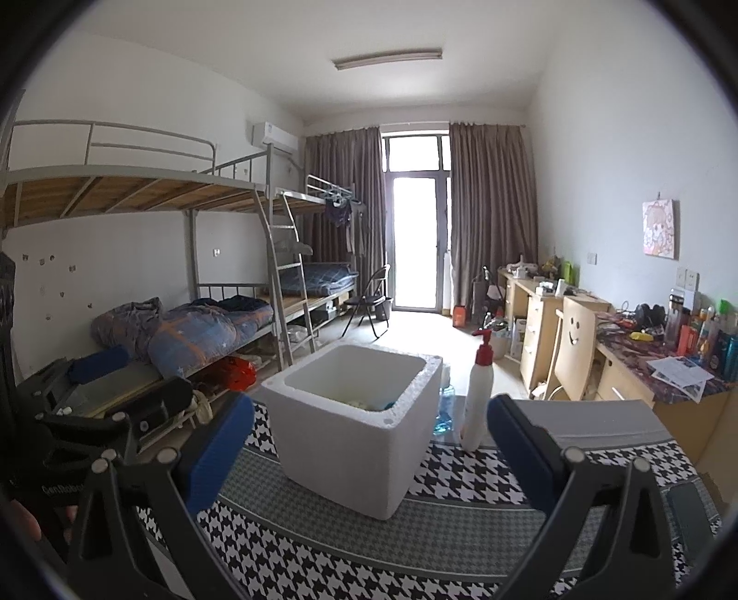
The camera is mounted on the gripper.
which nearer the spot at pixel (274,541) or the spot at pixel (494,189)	The spot at pixel (274,541).
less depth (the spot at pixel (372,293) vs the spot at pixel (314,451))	The spot at pixel (314,451).
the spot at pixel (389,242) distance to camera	3.86 metres.
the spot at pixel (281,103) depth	2.92 metres.
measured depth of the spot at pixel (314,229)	4.02 metres.
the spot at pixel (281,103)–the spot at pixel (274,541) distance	4.27 metres.
